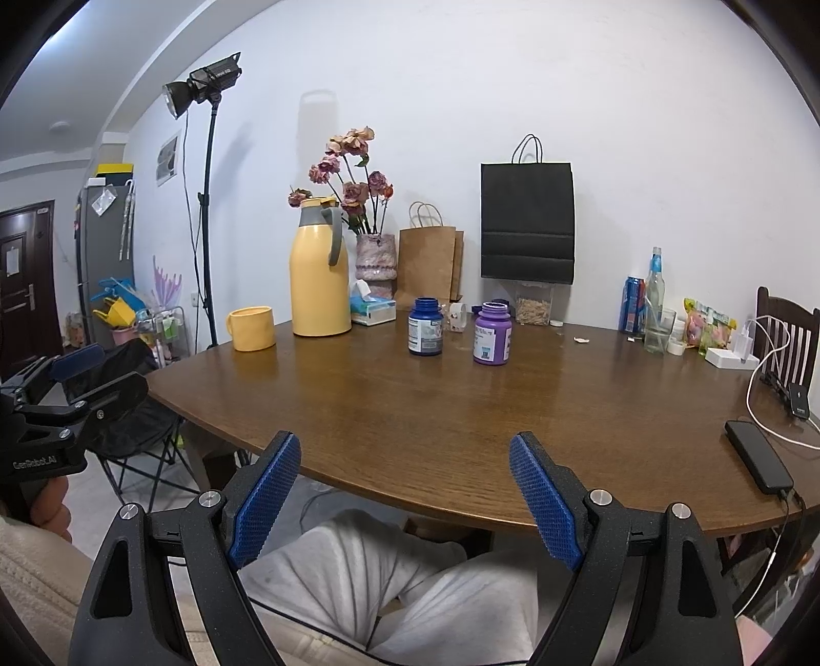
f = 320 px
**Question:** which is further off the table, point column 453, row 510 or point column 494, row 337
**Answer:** point column 494, row 337

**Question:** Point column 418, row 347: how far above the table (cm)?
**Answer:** 1.7

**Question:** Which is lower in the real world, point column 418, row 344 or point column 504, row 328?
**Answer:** point column 418, row 344

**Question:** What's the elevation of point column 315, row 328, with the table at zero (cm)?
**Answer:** 2.4

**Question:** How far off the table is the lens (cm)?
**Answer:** 18.6

